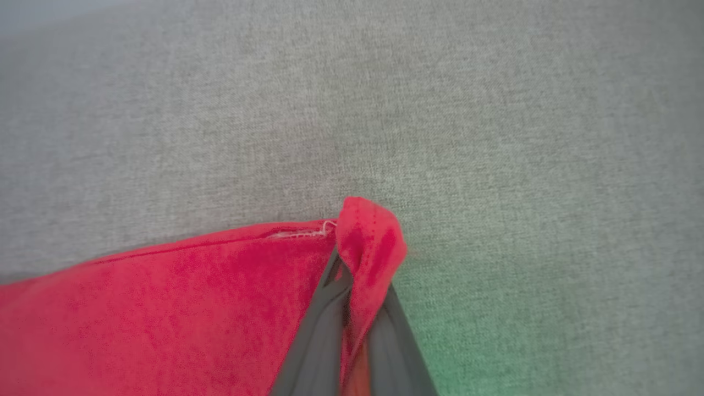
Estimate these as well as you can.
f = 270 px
Which is at a greater distance from the camera, the spot at pixel (x=604, y=53) or the spot at pixel (x=641, y=346)?
Answer:
the spot at pixel (x=604, y=53)
Which is at a greater distance from the camera, the spot at pixel (x=588, y=105) or the spot at pixel (x=624, y=334)?
Answer:
the spot at pixel (x=588, y=105)
Could you estimate how far the spot at pixel (x=527, y=229) is from the camera?
Answer:
approx. 11.2 cm
Range to the spot at pixel (x=341, y=109)?
Answer:
approx. 12.9 cm
Depth to the spot at pixel (x=550, y=158), please.
Answer:
approx. 11.9 cm
